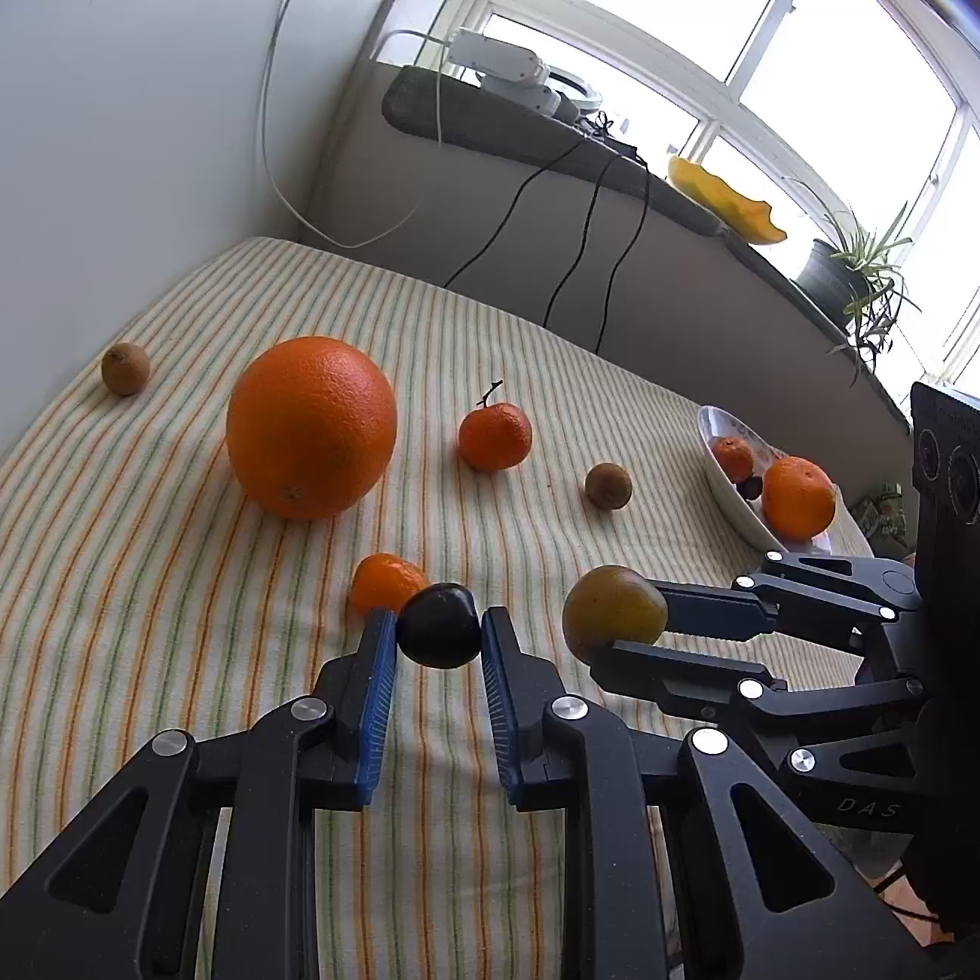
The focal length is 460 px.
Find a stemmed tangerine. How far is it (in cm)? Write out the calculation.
Location: (495, 436)
Edges: (469, 467), (519, 408)
Span in pixels = sqrt((519 - 469)^2 + (467 - 408)^2) = 77 px
Real span ≈ 3.7 cm
Distance from the camera = focal length * real span / span in pixels = 460 * 3.7 / 77 = 22.1 cm
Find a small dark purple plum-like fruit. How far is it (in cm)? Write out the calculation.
Location: (439, 626)
Edges: (431, 585), (443, 668)
Span in pixels = sqrt((443 - 431)^2 + (668 - 585)^2) = 84 px
Real span ≈ 2.3 cm
Distance from the camera = focal length * real span / span in pixels = 460 * 2.3 / 84 = 12.6 cm
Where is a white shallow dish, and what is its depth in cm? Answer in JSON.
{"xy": [727, 491], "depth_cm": 27.4}
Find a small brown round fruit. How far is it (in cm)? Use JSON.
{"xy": [126, 368], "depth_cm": 17.0}
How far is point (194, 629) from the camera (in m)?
0.13
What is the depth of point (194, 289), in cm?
24.8
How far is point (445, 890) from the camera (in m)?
0.10
